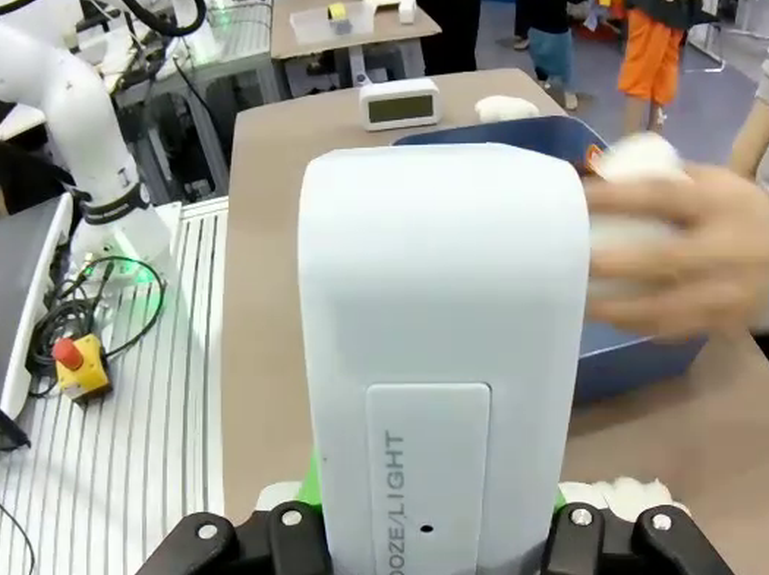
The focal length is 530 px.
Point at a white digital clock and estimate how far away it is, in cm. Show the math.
Position in the image: (409, 101)
Edges: (361, 109), (438, 99)
Span in the image = √((438 - 361)² + (109 - 99)²) = 78 px
True span ≈ 13.0 cm
Depth = focal length × true span / span in the image = 530 × 13.0 / 78 = 88.3 cm
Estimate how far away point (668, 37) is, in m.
1.66
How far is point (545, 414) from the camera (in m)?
0.09
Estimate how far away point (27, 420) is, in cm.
70.2
